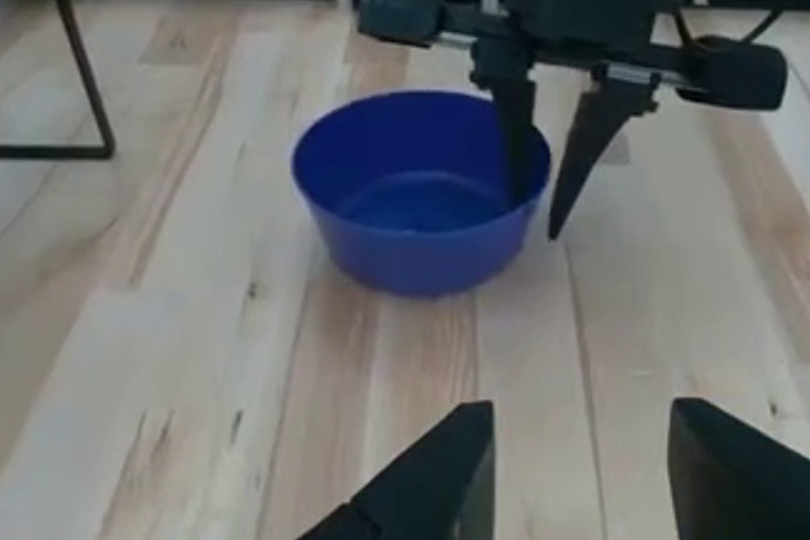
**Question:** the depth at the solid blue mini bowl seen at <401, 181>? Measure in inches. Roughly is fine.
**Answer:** 17

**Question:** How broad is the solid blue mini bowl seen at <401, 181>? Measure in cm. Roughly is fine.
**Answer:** 11

